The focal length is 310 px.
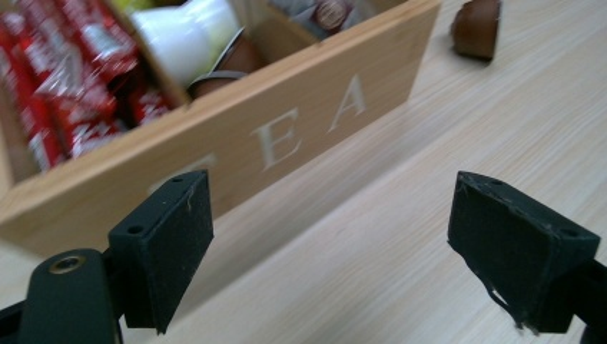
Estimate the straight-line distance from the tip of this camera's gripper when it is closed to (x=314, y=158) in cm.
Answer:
9.3

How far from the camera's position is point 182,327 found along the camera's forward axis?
0.151 meters

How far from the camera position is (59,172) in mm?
111

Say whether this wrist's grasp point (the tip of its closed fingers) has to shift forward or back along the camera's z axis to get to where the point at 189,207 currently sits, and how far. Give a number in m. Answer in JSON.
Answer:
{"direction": "back", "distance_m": 0.031}

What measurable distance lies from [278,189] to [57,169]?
110mm

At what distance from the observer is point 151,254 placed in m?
0.065

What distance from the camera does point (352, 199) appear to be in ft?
0.618

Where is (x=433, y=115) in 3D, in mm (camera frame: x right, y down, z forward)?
(95, -42, 227)

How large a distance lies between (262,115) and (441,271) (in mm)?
123

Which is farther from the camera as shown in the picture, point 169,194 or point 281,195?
point 281,195

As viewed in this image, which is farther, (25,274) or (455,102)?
(455,102)

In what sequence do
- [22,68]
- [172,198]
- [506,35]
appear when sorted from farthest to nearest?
1. [506,35]
2. [22,68]
3. [172,198]

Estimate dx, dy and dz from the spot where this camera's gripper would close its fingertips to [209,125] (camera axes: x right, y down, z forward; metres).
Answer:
(-0.049, -0.027, 0.016)

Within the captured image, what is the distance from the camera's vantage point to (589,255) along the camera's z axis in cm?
6.2

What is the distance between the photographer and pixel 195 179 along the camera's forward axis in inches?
3.51

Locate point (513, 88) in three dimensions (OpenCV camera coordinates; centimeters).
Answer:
(16.4, -6.6, 24.2)

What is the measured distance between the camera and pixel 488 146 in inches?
8.27

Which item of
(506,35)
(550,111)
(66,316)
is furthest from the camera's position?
(506,35)

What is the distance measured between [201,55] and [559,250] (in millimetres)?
174

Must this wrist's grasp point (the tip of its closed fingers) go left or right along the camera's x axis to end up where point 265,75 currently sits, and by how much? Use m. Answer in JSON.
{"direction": "left", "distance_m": 0.027}

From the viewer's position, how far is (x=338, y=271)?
0.540 ft

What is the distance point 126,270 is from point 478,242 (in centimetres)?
8.7

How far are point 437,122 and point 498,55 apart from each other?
0.348 feet

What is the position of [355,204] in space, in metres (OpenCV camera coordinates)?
(0.031, 0.019, 0.187)

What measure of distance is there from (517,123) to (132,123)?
0.250 meters

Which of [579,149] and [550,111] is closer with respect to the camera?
[579,149]

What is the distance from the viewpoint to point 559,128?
218 millimetres
